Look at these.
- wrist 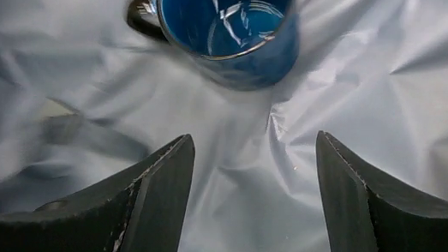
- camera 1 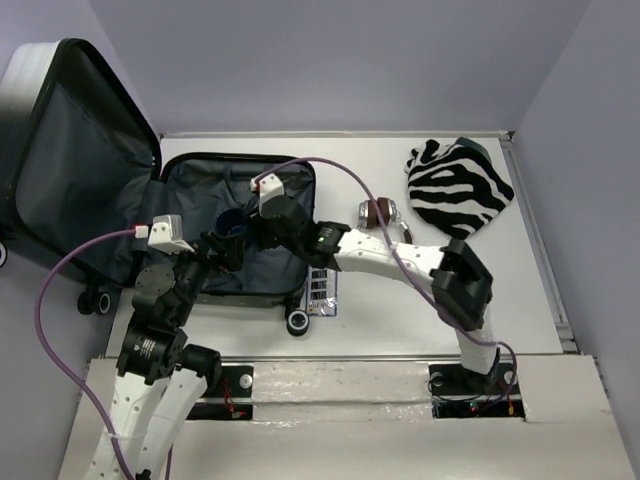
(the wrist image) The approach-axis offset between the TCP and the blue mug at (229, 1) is 15 cm.
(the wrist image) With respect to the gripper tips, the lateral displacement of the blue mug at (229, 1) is 2 cm left.
